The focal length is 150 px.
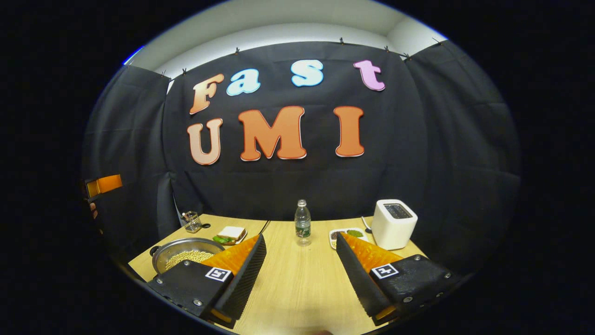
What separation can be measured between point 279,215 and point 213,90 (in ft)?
3.10

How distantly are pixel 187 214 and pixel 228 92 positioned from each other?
78.2 centimetres

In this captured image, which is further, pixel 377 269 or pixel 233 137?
pixel 233 137

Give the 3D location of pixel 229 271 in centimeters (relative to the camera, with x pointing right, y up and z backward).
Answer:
(-4.6, -7.6, -6.8)

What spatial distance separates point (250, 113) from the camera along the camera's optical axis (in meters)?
0.71

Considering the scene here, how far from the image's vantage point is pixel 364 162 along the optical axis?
70.9 cm

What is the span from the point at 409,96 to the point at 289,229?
1.11 m

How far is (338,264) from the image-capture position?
15.01 inches

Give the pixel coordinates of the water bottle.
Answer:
(302,226)

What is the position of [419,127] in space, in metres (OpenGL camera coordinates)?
(0.722, 0.294, -0.635)

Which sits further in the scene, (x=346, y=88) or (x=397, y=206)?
(x=346, y=88)

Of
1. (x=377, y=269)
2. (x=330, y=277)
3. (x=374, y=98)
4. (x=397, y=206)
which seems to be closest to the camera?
(x=377, y=269)

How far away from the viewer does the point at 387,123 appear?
2.176 ft

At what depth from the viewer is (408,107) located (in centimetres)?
63.0

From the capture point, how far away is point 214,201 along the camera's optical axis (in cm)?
81.3

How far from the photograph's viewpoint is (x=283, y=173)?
0.76 meters

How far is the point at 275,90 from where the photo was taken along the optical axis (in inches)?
27.11

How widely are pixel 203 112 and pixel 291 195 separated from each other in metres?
0.77
